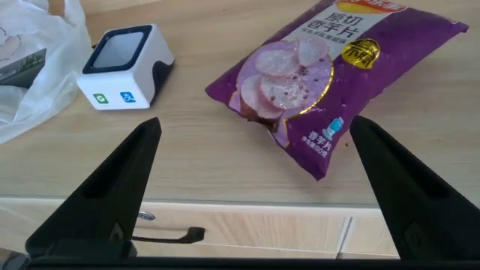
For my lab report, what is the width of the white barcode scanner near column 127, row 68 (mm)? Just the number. 109
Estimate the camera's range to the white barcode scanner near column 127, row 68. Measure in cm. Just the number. 30.3
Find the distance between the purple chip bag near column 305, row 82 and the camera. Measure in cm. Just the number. 22.1
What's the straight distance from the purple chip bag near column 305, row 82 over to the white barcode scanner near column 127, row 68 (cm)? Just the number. 21.6
